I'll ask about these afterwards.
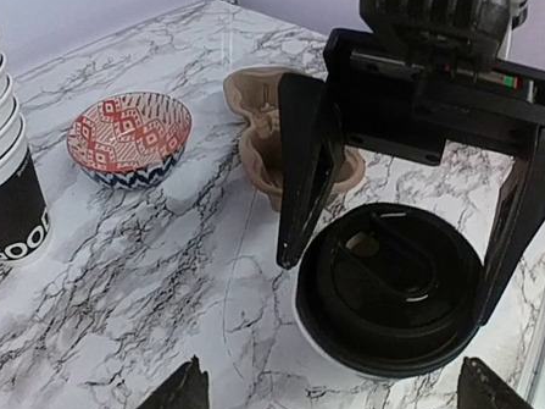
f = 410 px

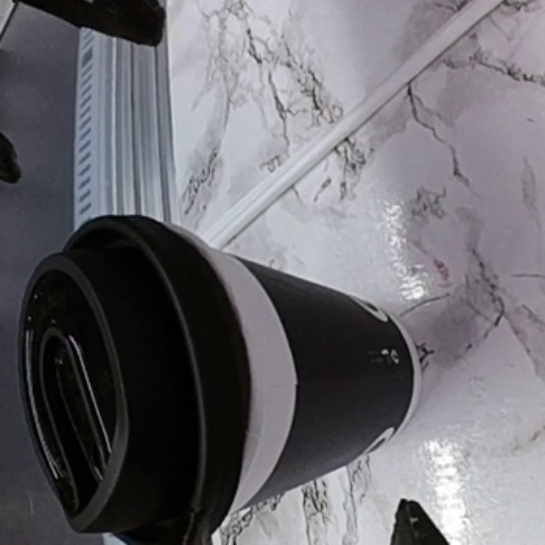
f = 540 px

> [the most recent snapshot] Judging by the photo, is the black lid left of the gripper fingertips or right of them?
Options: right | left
left
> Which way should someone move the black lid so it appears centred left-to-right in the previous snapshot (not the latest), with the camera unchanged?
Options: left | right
left
